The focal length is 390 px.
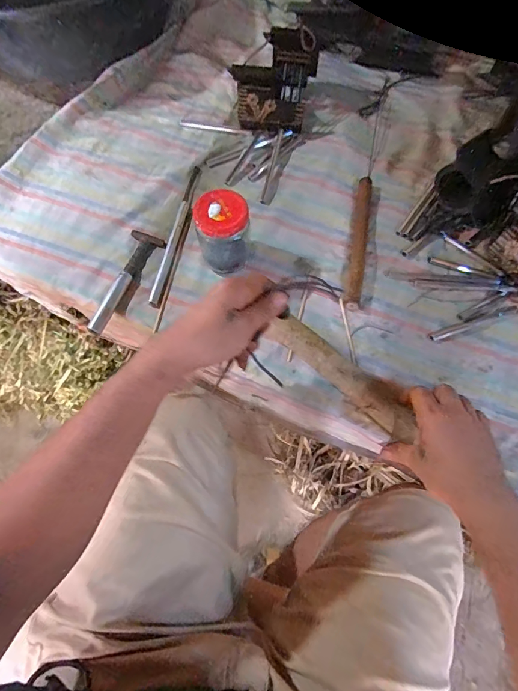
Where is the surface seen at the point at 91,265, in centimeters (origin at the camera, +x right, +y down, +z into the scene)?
(-22.7, -10.8, 53.5)

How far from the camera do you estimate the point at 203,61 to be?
27.61 inches

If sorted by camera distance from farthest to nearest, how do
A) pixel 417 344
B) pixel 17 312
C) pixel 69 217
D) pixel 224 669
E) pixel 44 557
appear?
pixel 17 312, pixel 69 217, pixel 417 344, pixel 224 669, pixel 44 557

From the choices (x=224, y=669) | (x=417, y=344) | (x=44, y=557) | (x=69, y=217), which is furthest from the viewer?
(x=69, y=217)

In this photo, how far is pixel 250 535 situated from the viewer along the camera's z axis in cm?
89.4

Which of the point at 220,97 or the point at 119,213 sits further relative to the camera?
the point at 220,97

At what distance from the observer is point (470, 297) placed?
516 millimetres

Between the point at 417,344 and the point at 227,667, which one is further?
the point at 417,344

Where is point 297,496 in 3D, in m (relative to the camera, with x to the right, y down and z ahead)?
(0.089, 0.351, 0.921)

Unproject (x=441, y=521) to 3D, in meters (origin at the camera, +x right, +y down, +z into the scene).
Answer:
(0.219, 0.212, 0.474)

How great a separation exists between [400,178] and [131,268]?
413 millimetres

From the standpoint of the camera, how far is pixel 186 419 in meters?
0.553

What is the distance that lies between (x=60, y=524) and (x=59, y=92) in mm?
665

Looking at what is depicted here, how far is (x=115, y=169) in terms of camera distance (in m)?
0.602

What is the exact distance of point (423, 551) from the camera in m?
0.462

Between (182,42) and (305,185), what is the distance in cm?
37.7

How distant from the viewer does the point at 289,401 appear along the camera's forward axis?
49.1 centimetres

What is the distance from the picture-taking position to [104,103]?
2.118ft

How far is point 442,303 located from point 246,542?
67.4 centimetres

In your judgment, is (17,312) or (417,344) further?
(17,312)

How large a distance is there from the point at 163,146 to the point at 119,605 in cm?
62.1

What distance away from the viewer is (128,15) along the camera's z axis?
0.660 meters

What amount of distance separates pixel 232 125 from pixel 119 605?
0.674 m
